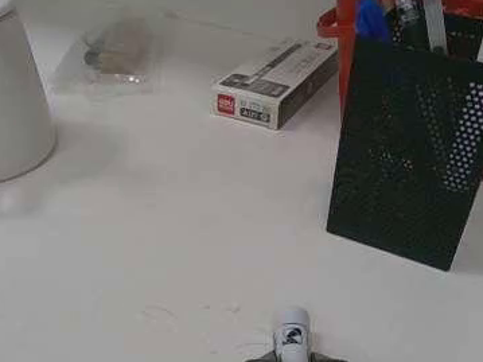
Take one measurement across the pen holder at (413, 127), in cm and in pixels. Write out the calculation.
Real size ≈ 12.9 cm
Opposite edges: (375, 246), (450, 16)
Size in the image = √((450 - 375)² + (246 - 16)²) = 242 px
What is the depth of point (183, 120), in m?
0.399
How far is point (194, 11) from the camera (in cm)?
57.5
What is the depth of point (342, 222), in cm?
29.3
